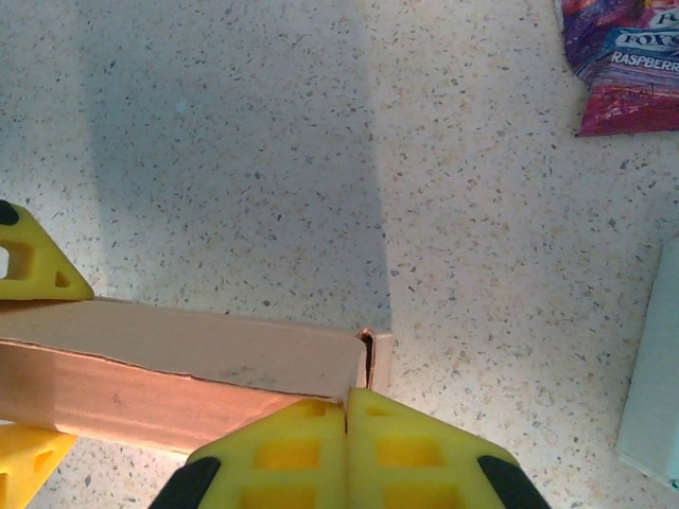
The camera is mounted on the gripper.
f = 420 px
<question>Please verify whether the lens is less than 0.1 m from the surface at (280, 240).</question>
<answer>nope</answer>
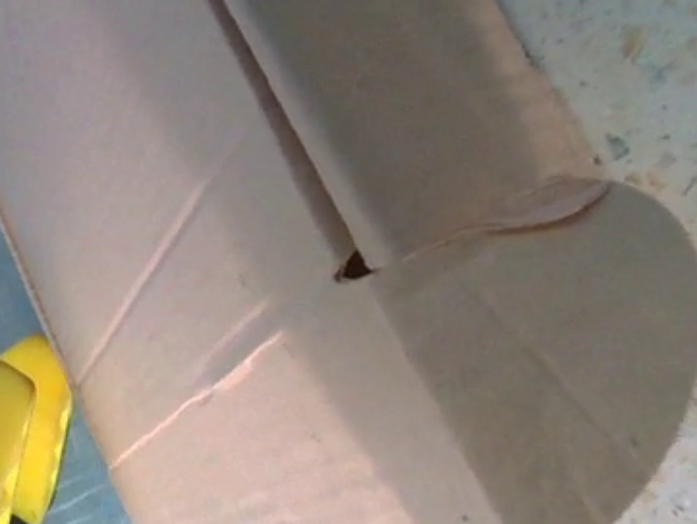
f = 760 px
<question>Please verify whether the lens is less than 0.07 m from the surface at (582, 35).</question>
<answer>nope</answer>
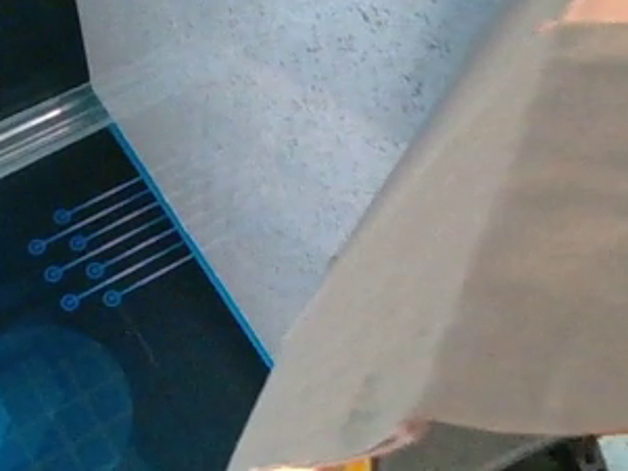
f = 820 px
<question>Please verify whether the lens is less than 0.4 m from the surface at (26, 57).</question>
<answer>nope</answer>
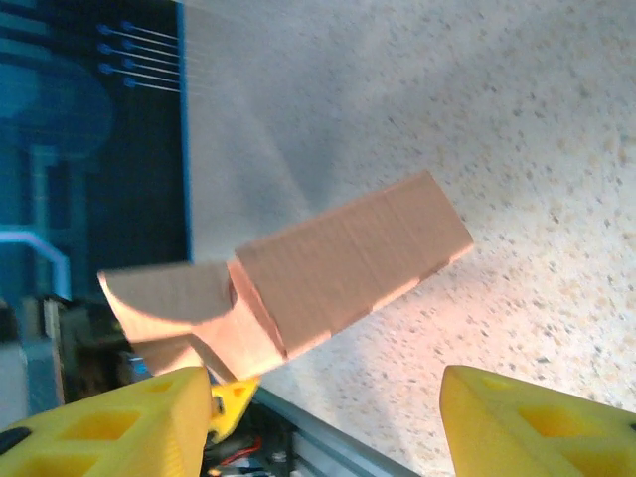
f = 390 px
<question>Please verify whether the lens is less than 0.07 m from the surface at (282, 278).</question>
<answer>nope</answer>
